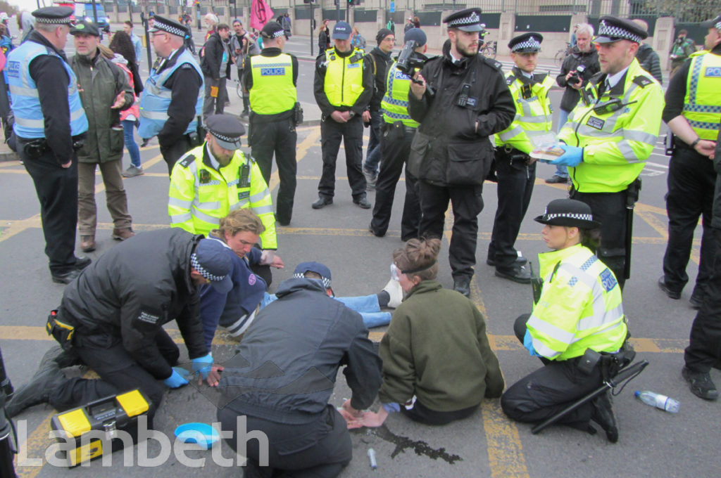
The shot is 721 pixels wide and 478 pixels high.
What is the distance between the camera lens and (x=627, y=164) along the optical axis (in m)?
3.89

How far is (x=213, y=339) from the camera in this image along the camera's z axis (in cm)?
420

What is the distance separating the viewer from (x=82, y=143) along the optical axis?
4.83 m

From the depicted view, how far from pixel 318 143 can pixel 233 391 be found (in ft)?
26.8

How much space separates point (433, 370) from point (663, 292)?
3.01m

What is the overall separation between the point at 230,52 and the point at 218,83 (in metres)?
1.93

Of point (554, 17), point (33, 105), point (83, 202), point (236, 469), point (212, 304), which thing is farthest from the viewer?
point (554, 17)

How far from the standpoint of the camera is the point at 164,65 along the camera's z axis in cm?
524

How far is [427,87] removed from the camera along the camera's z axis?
4.41 meters

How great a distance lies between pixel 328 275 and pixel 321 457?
93 centimetres

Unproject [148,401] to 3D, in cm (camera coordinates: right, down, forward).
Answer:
(-121, 93, 314)

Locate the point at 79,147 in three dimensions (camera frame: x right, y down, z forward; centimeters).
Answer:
(-244, -79, 482)

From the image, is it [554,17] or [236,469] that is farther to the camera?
[554,17]

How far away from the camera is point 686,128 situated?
4348 mm

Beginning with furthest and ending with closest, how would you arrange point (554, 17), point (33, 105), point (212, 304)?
point (554, 17), point (33, 105), point (212, 304)

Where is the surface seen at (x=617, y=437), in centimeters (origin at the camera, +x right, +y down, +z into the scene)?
(146, 113, 315)

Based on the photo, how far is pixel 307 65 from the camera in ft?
79.9

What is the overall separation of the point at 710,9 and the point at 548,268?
25492 mm

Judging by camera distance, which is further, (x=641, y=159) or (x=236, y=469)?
(x=641, y=159)

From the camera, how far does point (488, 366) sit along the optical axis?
10.8 feet

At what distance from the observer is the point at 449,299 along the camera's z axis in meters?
3.12

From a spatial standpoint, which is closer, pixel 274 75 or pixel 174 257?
pixel 174 257

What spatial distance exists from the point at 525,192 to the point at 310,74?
57.3 feet
